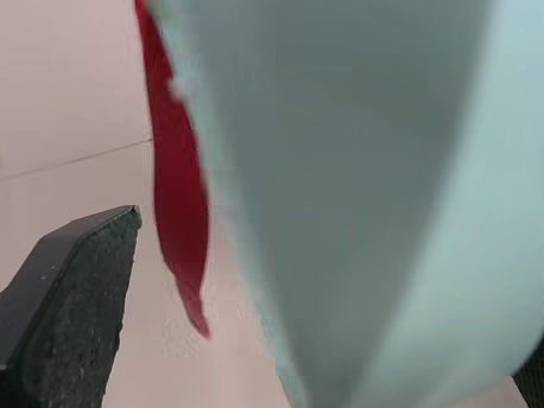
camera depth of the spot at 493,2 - 2.6 inches
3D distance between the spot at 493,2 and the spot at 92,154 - 10.0 inches
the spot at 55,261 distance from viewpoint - 2.7 inches
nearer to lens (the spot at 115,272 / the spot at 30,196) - the spot at 115,272
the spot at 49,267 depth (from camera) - 2.7 inches
